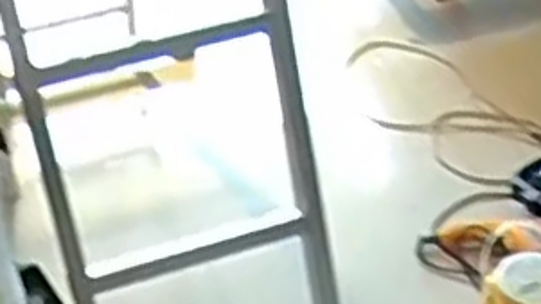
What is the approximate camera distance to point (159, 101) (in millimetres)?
2516

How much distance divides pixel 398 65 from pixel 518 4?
383 mm

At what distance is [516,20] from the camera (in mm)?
2664

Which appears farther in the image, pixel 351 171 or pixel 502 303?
pixel 351 171

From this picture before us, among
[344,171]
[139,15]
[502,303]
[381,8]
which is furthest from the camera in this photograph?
[381,8]

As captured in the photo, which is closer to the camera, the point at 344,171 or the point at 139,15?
the point at 344,171

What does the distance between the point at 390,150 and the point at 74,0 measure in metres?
0.752

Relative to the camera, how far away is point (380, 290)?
1970 millimetres

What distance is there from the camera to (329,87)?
2.375 m

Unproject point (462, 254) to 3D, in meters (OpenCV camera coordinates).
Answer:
(0.351, 0.187, 1.973)

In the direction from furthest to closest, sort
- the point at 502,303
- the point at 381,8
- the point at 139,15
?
the point at 381,8 → the point at 139,15 → the point at 502,303

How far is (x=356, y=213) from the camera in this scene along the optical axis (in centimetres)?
196.9

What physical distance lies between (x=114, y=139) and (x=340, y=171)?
2.213 ft

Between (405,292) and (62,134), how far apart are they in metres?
0.963

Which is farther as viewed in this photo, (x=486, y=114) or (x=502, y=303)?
(x=486, y=114)

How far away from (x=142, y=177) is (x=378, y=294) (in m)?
0.793

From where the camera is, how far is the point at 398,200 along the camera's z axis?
6.812 feet

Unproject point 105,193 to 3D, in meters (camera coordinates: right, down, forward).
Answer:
(-0.392, 0.098, 2.558)

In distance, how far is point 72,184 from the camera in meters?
2.522

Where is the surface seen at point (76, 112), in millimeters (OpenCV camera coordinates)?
(-445, -90, 2476)

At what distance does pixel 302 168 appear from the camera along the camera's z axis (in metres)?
1.388

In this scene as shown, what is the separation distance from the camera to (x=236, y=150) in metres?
2.573

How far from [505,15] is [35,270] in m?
1.262
